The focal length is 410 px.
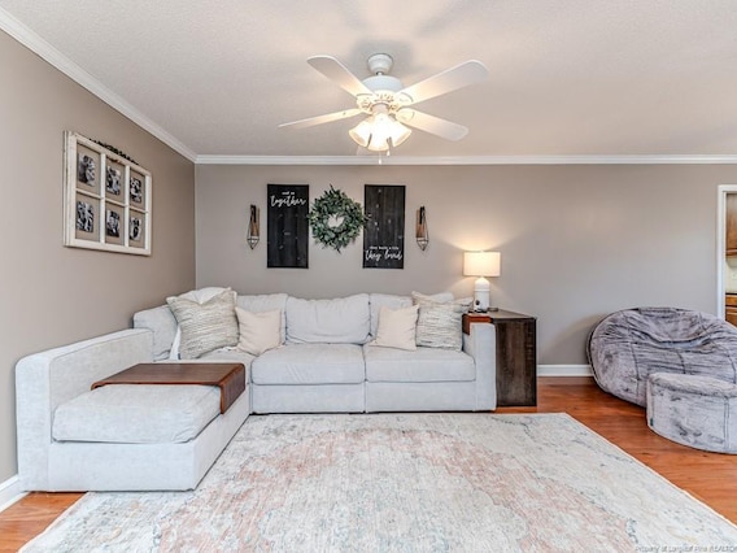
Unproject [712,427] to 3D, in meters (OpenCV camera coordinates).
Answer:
(2.25, 0.99, 2.71)

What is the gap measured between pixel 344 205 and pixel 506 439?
110 inches

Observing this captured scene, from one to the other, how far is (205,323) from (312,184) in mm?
1958

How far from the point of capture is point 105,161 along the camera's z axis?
110 inches

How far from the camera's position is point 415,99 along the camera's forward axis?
2236mm

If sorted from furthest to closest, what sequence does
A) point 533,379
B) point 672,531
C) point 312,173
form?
point 312,173, point 533,379, point 672,531

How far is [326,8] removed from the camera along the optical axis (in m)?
1.93

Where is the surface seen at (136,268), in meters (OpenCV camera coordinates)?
(-1.91, -0.07, 3.29)

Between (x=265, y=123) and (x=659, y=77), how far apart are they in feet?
9.43

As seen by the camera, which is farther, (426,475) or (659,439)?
(659,439)

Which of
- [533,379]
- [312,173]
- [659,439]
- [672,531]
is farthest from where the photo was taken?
[312,173]

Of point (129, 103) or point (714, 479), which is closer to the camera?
point (714, 479)

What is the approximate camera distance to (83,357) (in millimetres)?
2320

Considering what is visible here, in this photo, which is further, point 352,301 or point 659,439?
point 352,301

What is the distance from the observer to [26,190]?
7.09 feet

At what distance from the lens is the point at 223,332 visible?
137 inches

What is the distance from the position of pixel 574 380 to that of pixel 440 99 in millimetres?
3305

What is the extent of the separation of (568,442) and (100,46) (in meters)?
3.84

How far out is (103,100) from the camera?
2.81m

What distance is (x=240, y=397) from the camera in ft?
9.63

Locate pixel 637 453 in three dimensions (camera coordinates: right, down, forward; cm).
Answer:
(175, 115, 268)

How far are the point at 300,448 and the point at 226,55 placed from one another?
247 centimetres

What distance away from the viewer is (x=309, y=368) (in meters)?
3.27
